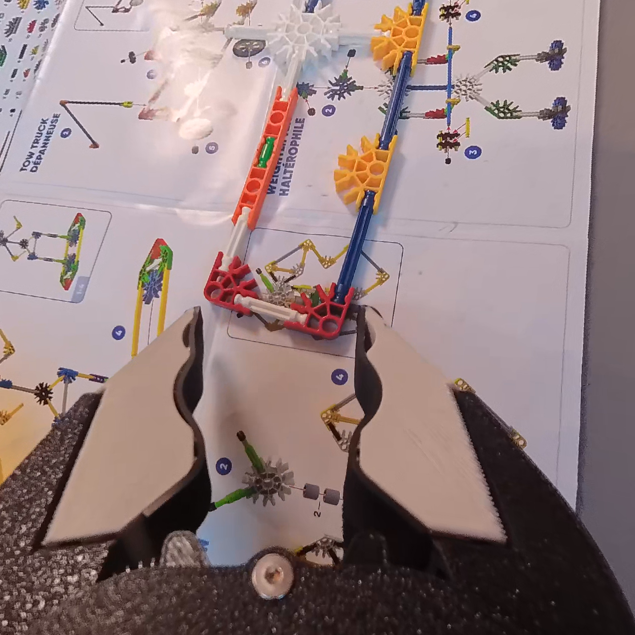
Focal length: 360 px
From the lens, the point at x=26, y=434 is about 14.8 centimeters away.
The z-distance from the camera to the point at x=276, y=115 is 18.6 centimeters.
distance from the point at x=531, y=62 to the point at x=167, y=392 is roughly 21.6 centimeters
